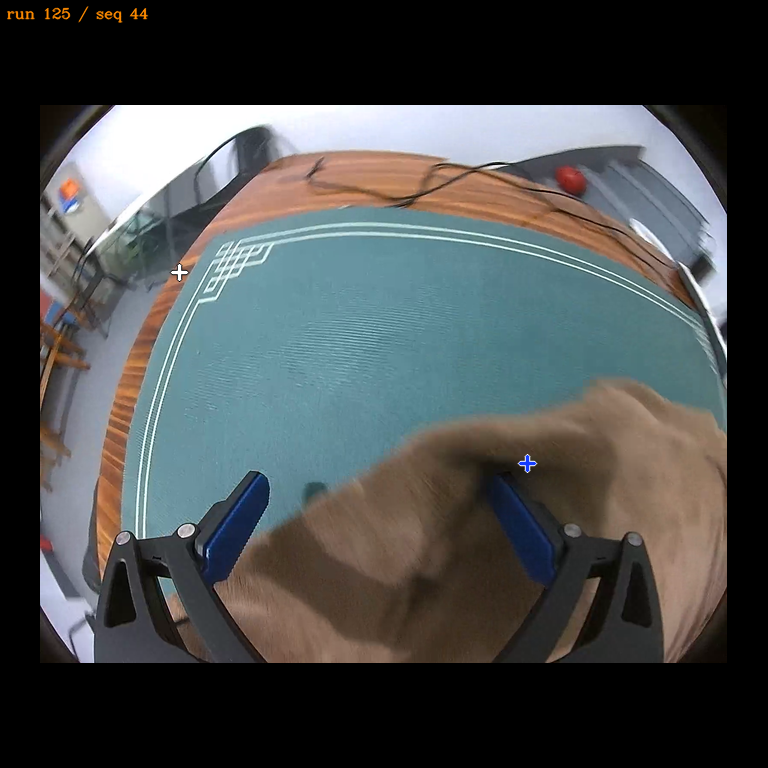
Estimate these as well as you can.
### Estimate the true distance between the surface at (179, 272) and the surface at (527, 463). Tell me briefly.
Straight line: 322mm.

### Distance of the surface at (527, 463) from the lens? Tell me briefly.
The camera is 94mm from the surface at (527, 463).

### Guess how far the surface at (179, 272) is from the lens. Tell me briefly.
Somewhere near 189mm.

